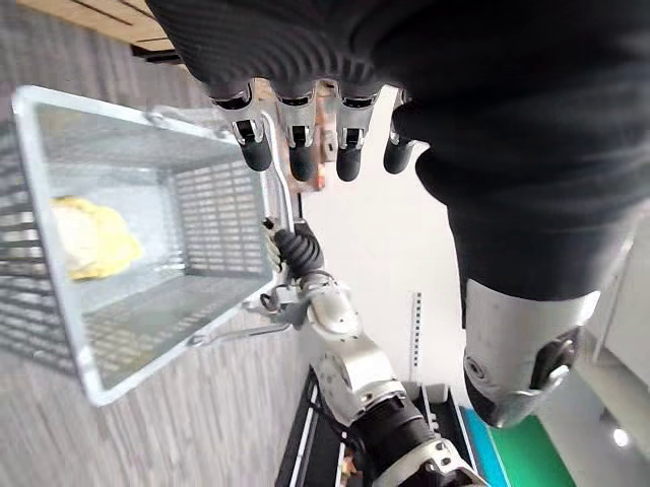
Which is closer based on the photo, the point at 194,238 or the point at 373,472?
the point at 373,472

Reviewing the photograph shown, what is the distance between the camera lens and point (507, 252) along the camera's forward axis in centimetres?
7.2

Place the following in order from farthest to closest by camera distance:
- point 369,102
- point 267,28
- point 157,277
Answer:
1. point 157,277
2. point 369,102
3. point 267,28

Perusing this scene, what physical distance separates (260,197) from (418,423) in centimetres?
46.6

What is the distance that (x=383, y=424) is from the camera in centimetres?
27.0

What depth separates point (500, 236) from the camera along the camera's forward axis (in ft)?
0.231

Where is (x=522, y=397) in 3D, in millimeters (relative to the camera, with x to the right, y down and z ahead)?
(68, 52, 111)

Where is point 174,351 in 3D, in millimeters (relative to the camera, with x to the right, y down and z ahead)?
(-207, 128, 399)

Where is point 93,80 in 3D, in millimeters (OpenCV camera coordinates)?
(-620, -445, 792)

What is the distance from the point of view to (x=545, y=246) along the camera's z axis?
0.067 meters

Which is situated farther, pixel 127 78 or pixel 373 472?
pixel 127 78

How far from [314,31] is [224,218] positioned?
23.55 inches

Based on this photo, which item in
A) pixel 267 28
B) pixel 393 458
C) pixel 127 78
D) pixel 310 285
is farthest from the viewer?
pixel 127 78

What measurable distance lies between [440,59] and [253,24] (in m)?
0.042

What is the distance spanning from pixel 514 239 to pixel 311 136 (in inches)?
5.17

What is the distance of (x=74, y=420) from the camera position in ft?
2.353

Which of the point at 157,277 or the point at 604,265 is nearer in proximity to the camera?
the point at 604,265

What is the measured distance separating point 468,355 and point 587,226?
0.066 meters

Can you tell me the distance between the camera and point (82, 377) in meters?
0.300

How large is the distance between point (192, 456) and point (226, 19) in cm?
147.8

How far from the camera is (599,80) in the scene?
4.6cm

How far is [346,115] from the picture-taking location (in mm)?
148

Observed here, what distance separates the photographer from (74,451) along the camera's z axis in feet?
2.355
